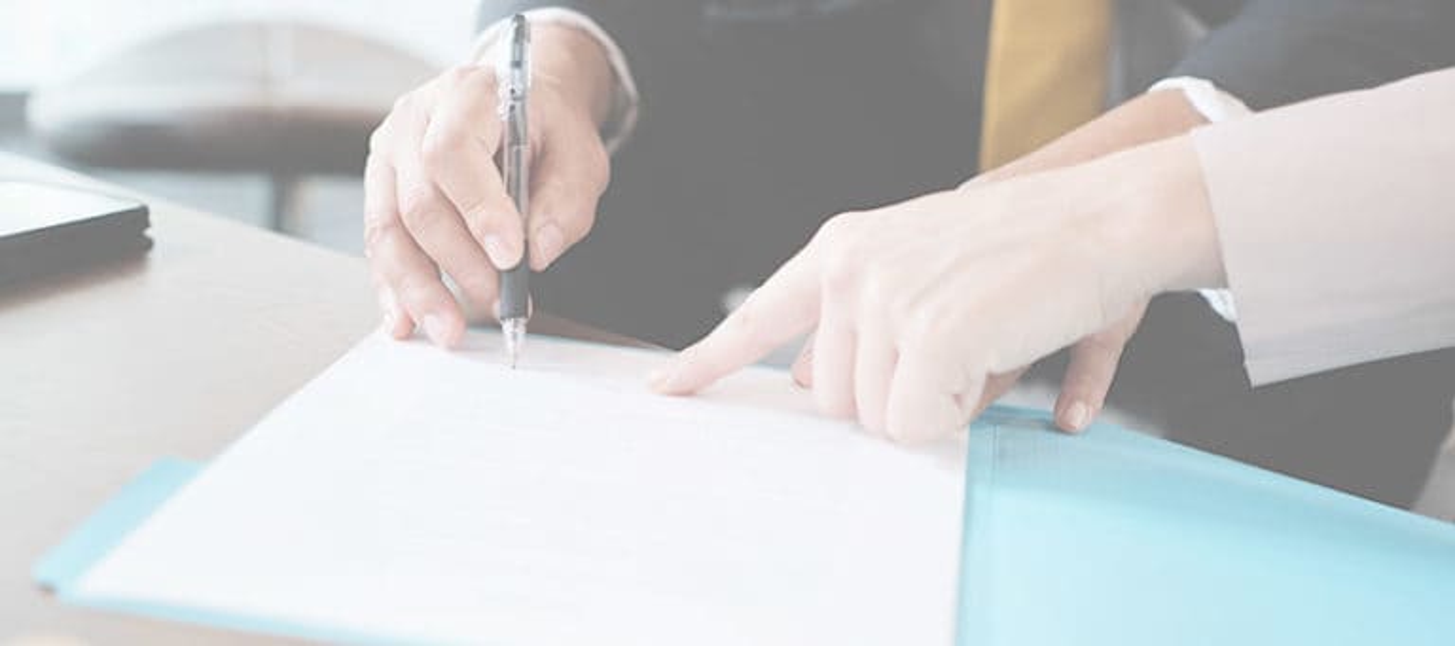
### Tell me the distance from the viewpoint to the pen clip at (514, 67). Write numbers in words.
seven hundred twenty-six millimetres

### How far do you reckon the pen clip at (514, 67) is from the black pen at (516, 184)? Write numbers in words.
forty-five millimetres

### Which object is physically larger, the pen clip at (514, 67) or the black pen at (516, 184)?
the black pen

